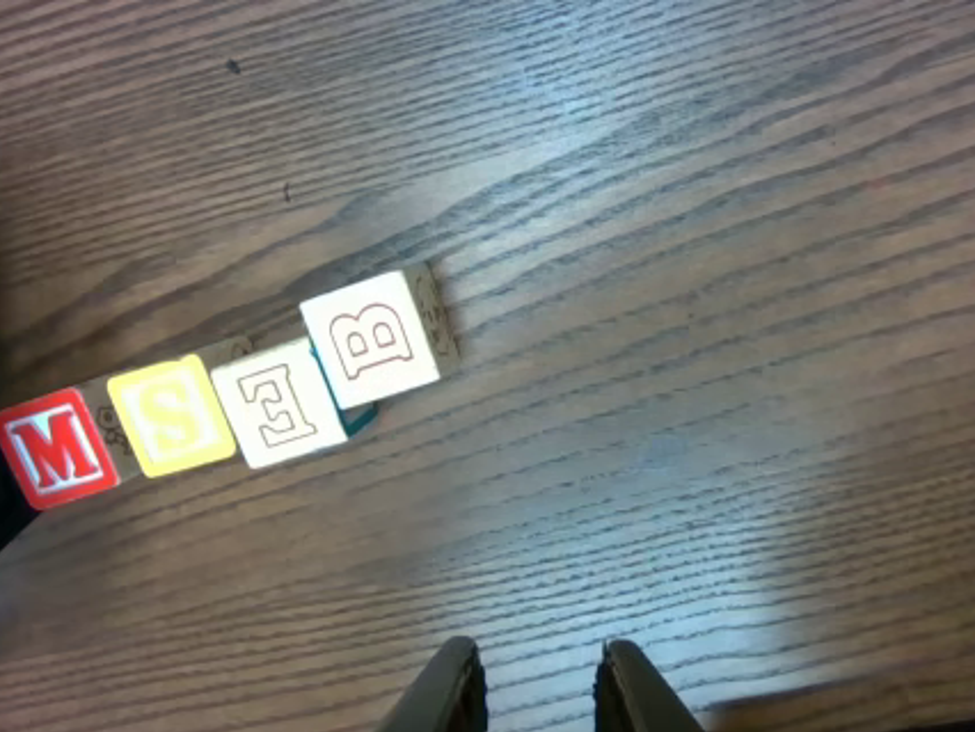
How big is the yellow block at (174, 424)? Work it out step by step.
Physical size ~ 3.0 cm
Endpoints: (151, 366), (192, 468)
Size in the image = sqrt((192 - 151)**2 + (468 - 366)**2) = 110 px
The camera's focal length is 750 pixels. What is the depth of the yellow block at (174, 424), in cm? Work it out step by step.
Depth = focal length * physical size / size in the image = 750 * 3.0 / 110 = 20.5 cm
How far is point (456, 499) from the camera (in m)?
0.234
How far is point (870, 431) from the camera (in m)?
0.216
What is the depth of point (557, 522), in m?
0.233
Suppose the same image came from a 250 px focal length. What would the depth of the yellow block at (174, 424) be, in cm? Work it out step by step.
Depth = focal length * physical size / size in the image = 250 * 3.0 / 110 = 6.8 cm
